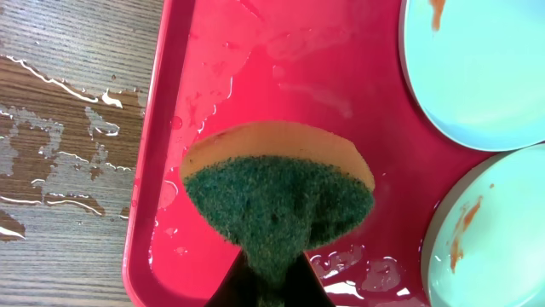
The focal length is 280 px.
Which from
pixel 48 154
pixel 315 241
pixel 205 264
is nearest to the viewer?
pixel 315 241

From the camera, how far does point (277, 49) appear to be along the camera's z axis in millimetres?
180

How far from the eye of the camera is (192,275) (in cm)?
20.2

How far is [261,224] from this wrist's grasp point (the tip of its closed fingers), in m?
0.03

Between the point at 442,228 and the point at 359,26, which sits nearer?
the point at 359,26

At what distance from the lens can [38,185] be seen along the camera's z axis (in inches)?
6.72

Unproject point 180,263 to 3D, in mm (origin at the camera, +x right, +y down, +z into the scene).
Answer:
(-67, 79, 198)

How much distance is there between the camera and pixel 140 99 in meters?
0.17

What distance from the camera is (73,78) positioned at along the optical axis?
16.3 centimetres

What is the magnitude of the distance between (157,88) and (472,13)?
0.22 meters

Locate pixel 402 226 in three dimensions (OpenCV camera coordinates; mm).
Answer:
(107, 60, 228)

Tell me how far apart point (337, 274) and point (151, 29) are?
0.731 ft

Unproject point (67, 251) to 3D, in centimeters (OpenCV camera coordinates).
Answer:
(-13.7, 6.5, 18.2)

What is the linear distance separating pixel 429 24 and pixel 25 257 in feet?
1.03

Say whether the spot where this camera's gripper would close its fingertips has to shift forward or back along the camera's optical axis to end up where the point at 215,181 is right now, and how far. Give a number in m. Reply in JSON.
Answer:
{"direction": "back", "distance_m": 0.017}

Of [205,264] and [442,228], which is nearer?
[205,264]

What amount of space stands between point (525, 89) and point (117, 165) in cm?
30.7

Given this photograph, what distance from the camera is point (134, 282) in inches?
7.20

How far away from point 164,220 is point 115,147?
0.190ft

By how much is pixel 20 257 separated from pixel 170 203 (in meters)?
0.10

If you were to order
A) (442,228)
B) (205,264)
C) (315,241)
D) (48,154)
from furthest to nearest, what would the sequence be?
(442,228) > (205,264) > (48,154) > (315,241)

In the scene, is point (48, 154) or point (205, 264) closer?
point (48, 154)

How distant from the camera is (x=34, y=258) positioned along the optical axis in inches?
7.06

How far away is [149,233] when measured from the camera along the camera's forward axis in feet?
0.61

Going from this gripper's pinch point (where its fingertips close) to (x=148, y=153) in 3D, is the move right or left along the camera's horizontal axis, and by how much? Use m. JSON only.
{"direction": "left", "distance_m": 0.075}

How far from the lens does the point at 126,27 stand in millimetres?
163

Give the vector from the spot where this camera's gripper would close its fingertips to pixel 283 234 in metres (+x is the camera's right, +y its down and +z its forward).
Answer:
(0.004, -0.012, -0.020)
